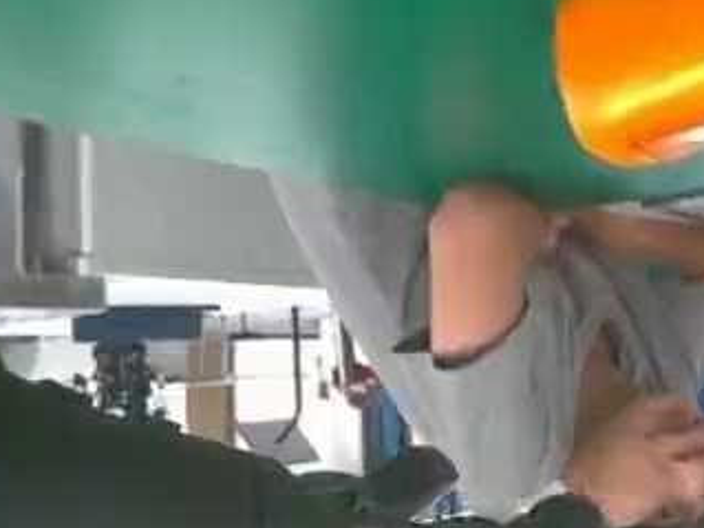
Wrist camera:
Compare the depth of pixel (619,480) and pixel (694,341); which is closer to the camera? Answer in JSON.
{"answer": "pixel (619,480)"}
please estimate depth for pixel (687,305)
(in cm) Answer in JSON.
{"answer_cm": 105.7}
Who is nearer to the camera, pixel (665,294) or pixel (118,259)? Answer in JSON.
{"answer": "pixel (665,294)"}
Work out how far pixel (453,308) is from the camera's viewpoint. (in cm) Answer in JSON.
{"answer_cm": 81.5}
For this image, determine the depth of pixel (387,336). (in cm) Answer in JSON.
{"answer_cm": 90.7}
